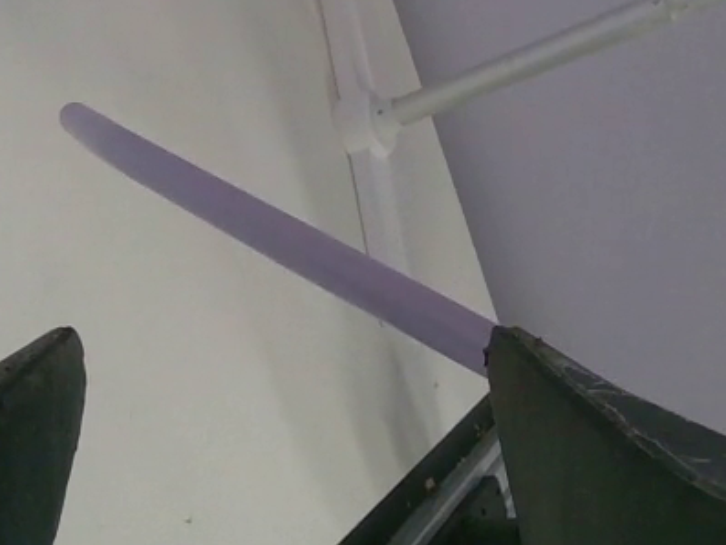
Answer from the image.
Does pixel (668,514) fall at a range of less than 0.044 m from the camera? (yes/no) No.
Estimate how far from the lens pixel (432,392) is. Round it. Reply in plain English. Maybe 0.67 m.
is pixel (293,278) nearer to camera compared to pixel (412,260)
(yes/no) Yes.
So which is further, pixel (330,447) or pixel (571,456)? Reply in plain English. That's pixel (330,447).
